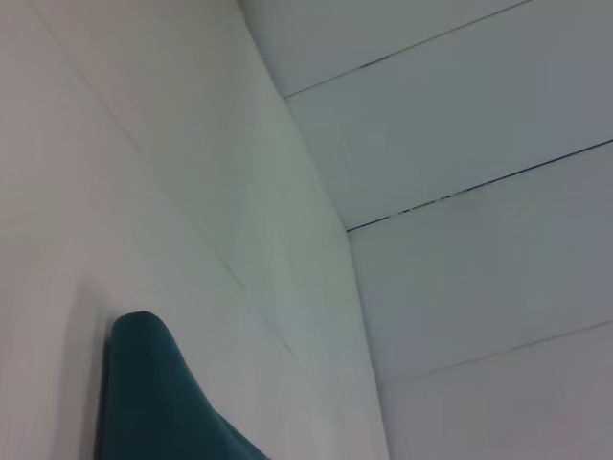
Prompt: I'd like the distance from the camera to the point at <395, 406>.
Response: 105.3 centimetres.

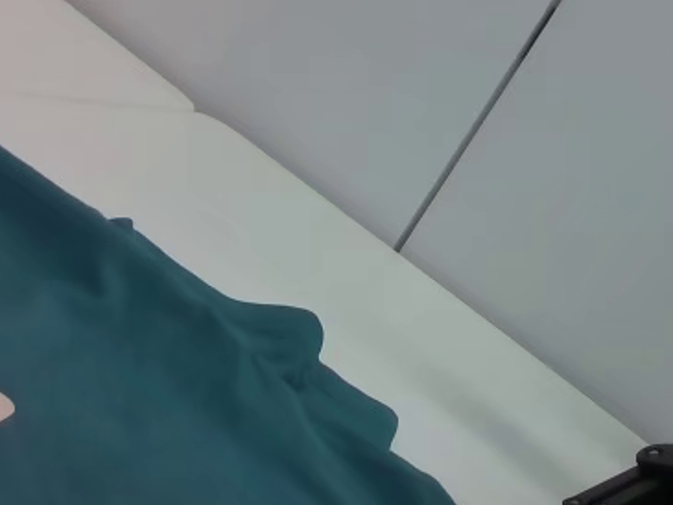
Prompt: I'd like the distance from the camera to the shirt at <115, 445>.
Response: 41.8 centimetres.

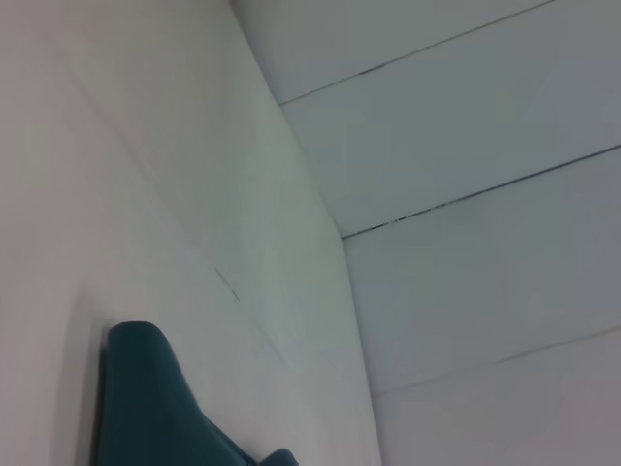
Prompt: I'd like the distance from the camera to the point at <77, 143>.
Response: 35.0 centimetres.

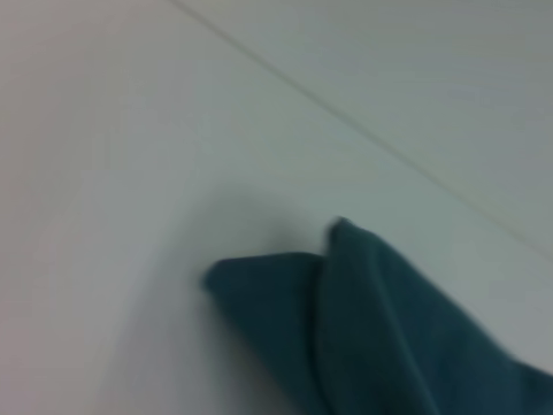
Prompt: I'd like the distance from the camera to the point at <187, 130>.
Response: 30.2 centimetres.

